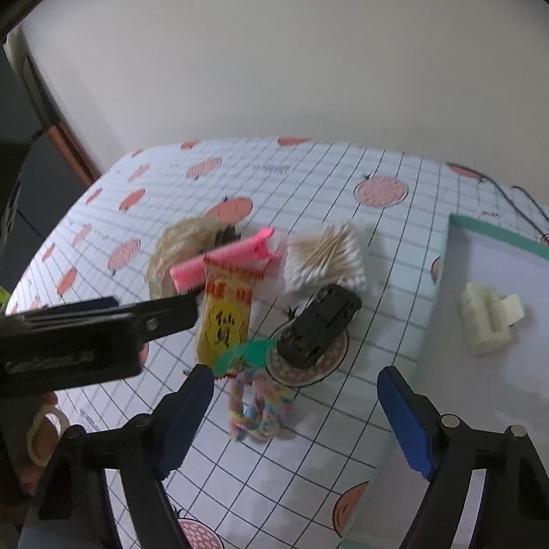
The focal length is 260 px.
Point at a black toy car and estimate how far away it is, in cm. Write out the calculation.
Pixel: (305, 340)
Endpoints: (287, 362), (347, 289)
Size in the image = √((347 − 287)² + (362 − 289)²) = 94 px
True size ≈ 7.2 cm
Distance from the camera = focal length × true size / size in the image = 260 × 7.2 / 94 = 19.9 cm
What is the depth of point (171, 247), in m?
0.239
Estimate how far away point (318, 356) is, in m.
0.182
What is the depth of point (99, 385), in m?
0.230
